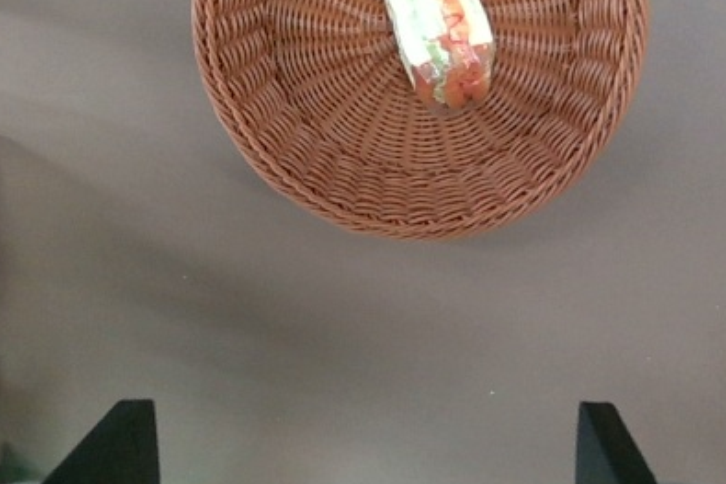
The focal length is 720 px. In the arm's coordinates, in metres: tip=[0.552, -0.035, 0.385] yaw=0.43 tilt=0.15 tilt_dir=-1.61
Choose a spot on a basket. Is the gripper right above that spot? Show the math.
Basket: at (304, 76)
Spot straight below the gripper: (438, 107)
Offset right in the image: about -0.097 m
Offset up in the image: about 0.021 m
Image right, in the arm's axes = (cos(yaw), sin(yaw)) = (cos(0.43), sin(0.43)) = (0.909, 0.417)
Image up, in the arm's axes = (-sin(yaw), cos(yaw)) = (-0.417, 0.909)
Move = offset right * image right + offset up * image up = -0.097 * (0.909, 0.417) + 0.021 * (-0.417, 0.909) = (-0.097, -0.021) m
Target = tip + move = (0.552, -0.035) + (-0.097, -0.021) = (0.455, -0.056) m
Length of the move = sqrt((-0.097)^2 + (-0.021)^2) = 0.099 m
Lined up (within 0.02 m)? 0.099 >= 0.02, so no
